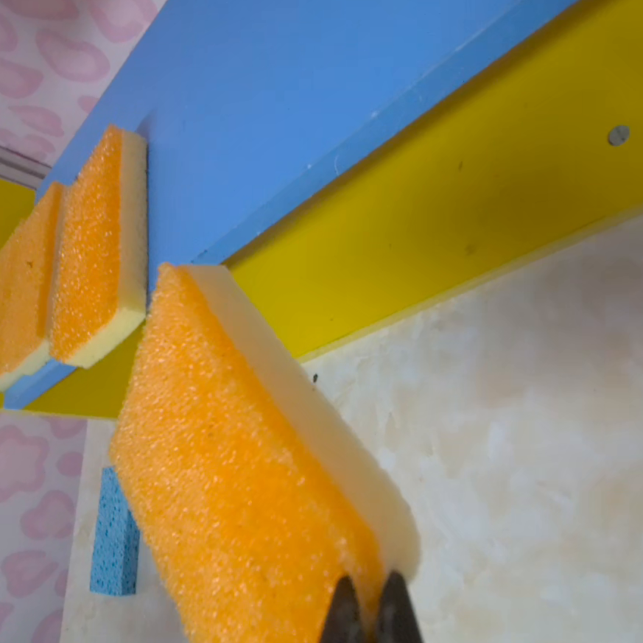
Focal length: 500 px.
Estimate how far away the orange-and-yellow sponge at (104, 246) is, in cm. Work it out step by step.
True size ≈ 12.7 cm
Endpoints: (94, 363), (115, 127)
Size in pixels = √((115 − 94)² + (363 − 127)²) = 237 px
Depth = focal length × true size / size in pixels = 500 × 12.7 / 237 = 26.8 cm
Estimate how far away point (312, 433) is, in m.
0.108
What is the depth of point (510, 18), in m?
0.137
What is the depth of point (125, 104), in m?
0.345
